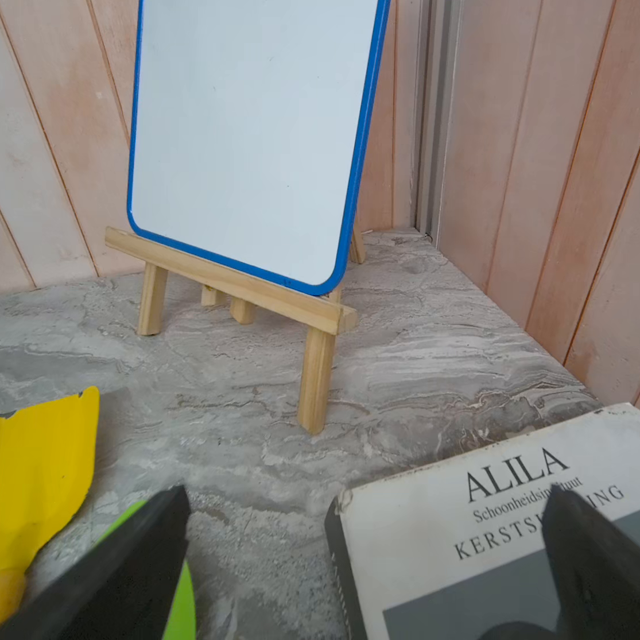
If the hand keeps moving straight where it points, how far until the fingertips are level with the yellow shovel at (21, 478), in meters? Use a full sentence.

Ignoring sideways offset, the yellow shovel at (21, 478) is ahead of the fingertips along the gripper's pointing direction by 0.090m.

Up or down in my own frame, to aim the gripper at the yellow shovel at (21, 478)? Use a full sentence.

For pointing at the yellow shovel at (21, 478), the required vertical shift in the gripper's own frame is down.

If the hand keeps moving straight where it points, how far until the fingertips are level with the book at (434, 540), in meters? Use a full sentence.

Ignoring sideways offset, the book at (434, 540) is ahead of the fingertips along the gripper's pointing direction by 0.041m.

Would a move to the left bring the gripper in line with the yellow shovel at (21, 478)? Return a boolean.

true

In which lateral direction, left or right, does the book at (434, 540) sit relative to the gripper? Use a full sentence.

With respect to the fingers, the book at (434, 540) is located on the right.

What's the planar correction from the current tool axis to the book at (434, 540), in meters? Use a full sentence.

The alignment correction needed for the book at (434, 540) in gripper coordinates is 0.028m right and 0.076m down.

